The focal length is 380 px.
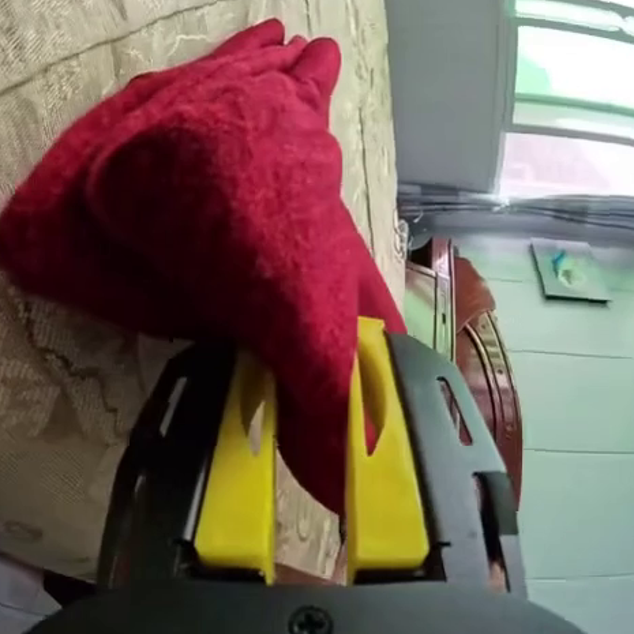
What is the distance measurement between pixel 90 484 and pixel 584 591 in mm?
1797

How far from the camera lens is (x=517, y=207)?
2.461 metres

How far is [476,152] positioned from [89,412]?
105.60 inches

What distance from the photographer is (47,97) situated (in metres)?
0.114

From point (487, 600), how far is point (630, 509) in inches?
77.63

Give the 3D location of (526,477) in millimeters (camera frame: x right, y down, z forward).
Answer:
(930, 701, 1464)

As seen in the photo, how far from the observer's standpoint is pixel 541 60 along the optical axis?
71.46 inches

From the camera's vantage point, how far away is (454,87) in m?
1.988

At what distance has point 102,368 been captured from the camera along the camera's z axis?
161 millimetres

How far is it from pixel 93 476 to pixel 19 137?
0.156 metres

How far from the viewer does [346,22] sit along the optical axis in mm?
647

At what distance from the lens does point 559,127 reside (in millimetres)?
2088

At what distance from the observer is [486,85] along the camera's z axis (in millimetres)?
1937

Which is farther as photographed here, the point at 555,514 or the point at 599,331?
the point at 599,331

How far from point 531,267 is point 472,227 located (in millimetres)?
536

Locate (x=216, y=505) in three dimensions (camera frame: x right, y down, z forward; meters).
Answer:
(-0.019, 0.036, 0.067)

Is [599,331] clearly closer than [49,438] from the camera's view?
No

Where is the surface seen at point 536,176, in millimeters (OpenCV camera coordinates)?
(1583, -1017, 2421)

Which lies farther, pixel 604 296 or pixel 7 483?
pixel 604 296

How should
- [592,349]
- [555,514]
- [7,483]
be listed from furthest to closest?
[592,349] > [555,514] > [7,483]

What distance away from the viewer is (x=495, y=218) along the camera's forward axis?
2567 millimetres

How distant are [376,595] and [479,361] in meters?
1.978

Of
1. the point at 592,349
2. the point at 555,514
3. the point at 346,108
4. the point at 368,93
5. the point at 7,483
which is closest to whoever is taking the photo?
the point at 7,483
